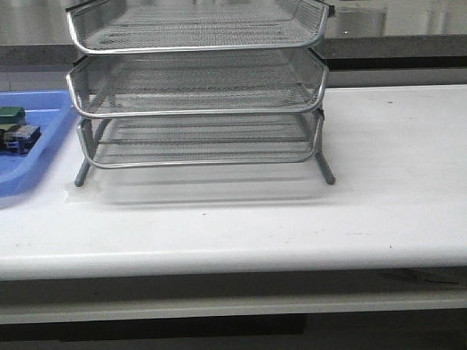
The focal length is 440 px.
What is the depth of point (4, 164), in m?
0.558
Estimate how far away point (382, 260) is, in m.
0.391
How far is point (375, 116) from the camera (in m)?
0.691
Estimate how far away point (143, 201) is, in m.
0.473
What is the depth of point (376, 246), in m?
0.395
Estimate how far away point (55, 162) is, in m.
0.564
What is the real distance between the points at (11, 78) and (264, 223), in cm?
62.2
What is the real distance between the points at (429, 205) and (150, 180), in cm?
30.5
